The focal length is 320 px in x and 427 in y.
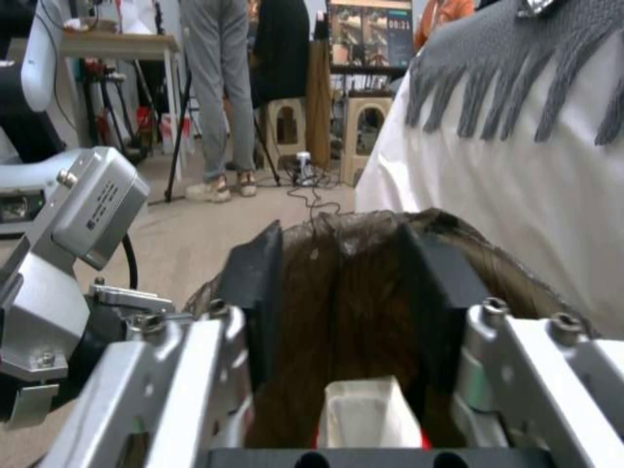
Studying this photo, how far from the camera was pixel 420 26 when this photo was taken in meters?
2.041

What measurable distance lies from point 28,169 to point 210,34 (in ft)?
2.850

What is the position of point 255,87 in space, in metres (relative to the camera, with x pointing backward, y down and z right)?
(-1.990, -0.694, -0.375)

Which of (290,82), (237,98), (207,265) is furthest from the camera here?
(290,82)

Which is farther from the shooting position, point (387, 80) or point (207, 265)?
point (387, 80)

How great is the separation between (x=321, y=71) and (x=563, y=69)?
73.86 inches

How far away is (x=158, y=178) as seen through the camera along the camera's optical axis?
204.7 centimetres

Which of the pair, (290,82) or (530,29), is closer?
(530,29)

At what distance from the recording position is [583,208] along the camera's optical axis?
314mm

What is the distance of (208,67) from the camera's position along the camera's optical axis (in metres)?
1.511

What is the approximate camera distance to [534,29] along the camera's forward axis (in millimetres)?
368

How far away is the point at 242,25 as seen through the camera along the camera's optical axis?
1.540 m

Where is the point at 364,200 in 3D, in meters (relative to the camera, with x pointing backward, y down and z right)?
(-0.639, -0.051, 0.099)

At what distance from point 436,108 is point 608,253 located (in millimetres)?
272

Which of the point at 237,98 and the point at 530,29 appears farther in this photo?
the point at 237,98

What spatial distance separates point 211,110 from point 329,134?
2.854 feet

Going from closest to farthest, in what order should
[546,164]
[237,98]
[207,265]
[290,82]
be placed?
[546,164], [207,265], [237,98], [290,82]

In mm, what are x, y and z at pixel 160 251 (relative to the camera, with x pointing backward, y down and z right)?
(-1185, 50, -581)

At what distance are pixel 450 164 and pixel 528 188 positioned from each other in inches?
4.79

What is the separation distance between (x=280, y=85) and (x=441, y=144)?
173.8cm

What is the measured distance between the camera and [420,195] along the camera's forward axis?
0.529 m

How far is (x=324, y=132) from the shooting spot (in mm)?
2184

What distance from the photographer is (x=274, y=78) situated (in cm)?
201.8
